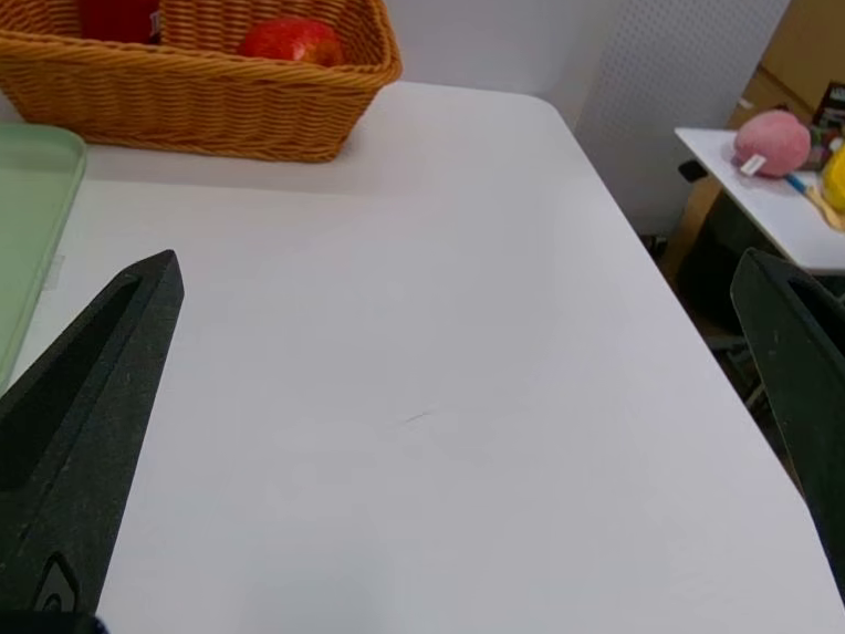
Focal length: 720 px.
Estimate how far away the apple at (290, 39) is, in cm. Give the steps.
Physical size: about 6.7 cm
Edge pixels: (248, 34), (341, 45)
Apparent size = sqrt((341 - 248)^2 + (45 - 34)^2) = 94 px
Distance from the camera = focal length * physical size / apparent size = 720 * 6.7 / 94 = 51.3 cm
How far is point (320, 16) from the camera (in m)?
0.60
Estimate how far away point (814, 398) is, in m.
0.09
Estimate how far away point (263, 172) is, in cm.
51.5
